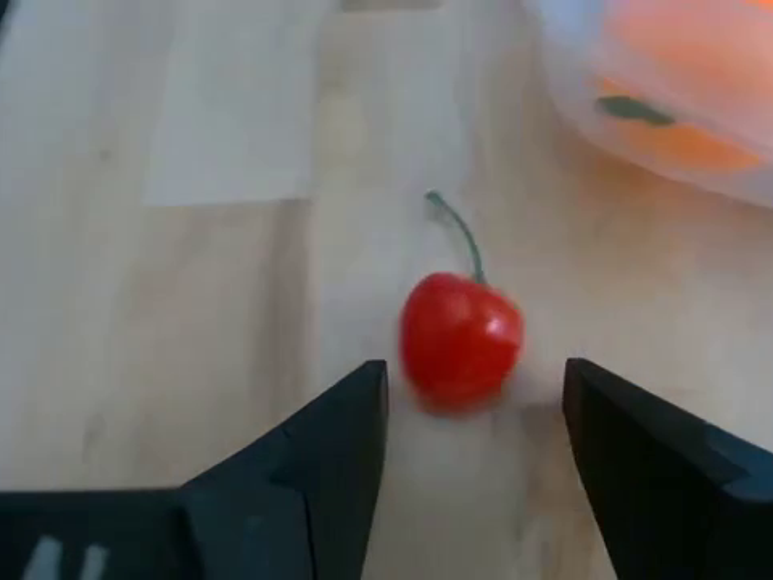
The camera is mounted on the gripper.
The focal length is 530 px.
Q: How far is the small red fruit seen at (461,327) displaced vertically from the end effector's aim, in the end effector frame?
A: up 1.1 centimetres
Q: Which side of the fingers is the small red fruit seen at (461,327) on, and how far over?
A: left 0.5 centimetres
